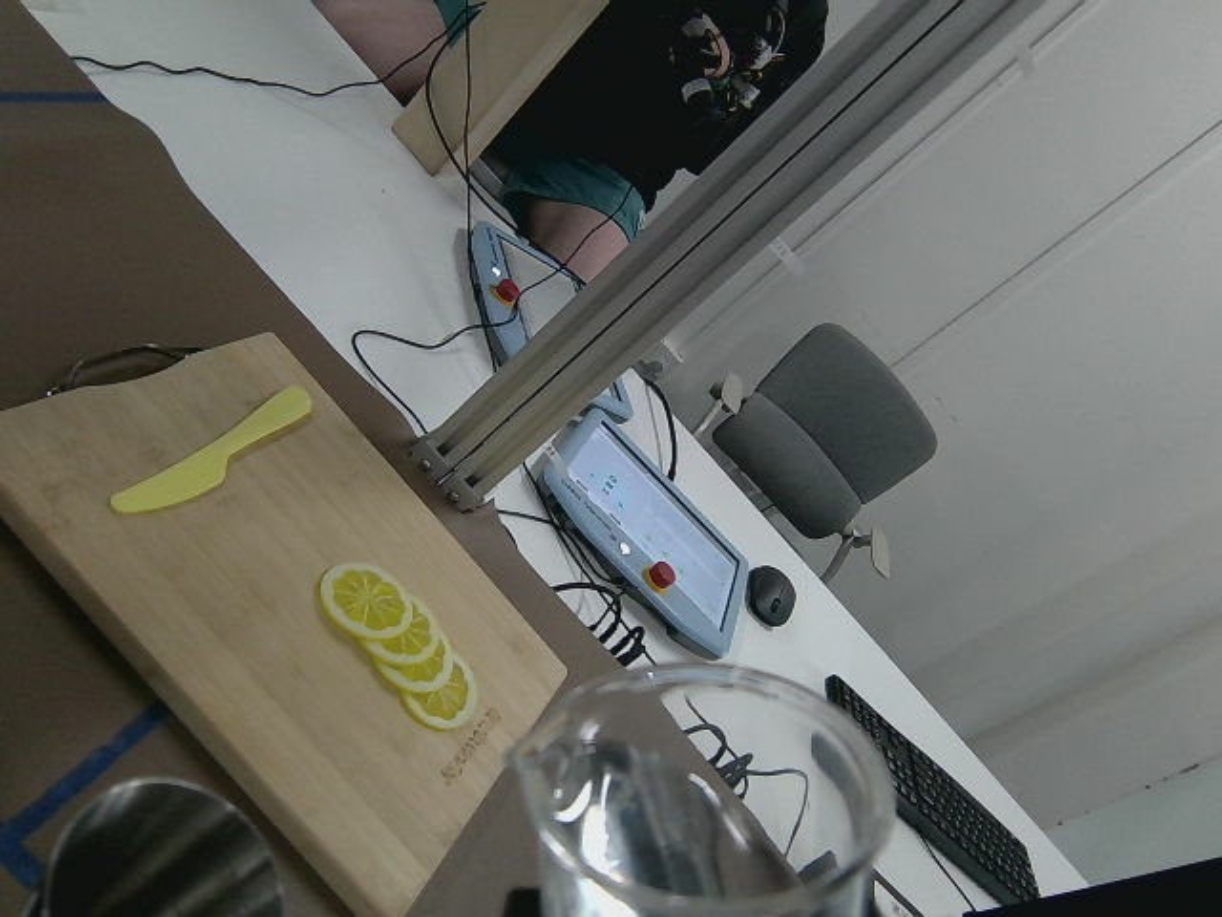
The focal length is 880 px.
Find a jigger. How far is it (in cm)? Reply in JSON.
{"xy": [153, 853], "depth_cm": 18.3}
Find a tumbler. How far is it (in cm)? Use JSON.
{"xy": [697, 803], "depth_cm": 12.9}
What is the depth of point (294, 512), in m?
0.550
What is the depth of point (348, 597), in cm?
53.4
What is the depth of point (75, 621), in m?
0.433
